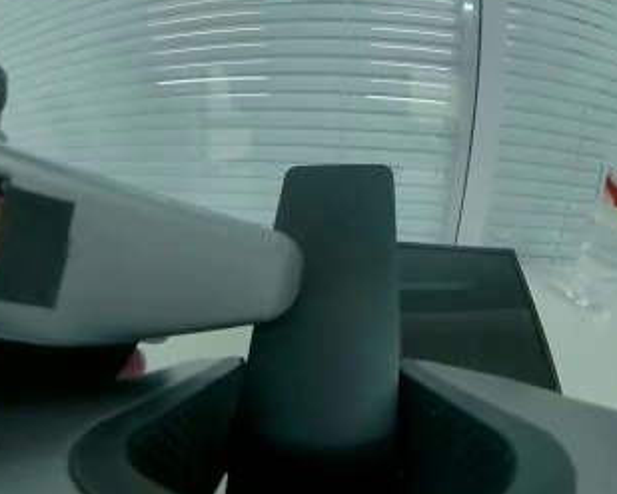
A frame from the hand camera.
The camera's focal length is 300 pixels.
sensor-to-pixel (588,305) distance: 261 millimeters.
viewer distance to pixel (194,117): 365 millimeters.
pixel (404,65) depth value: 304 millimeters.
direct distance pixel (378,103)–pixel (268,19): 169 millimeters.
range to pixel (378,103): 327 millimeters.
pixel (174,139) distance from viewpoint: 380 millimeters.
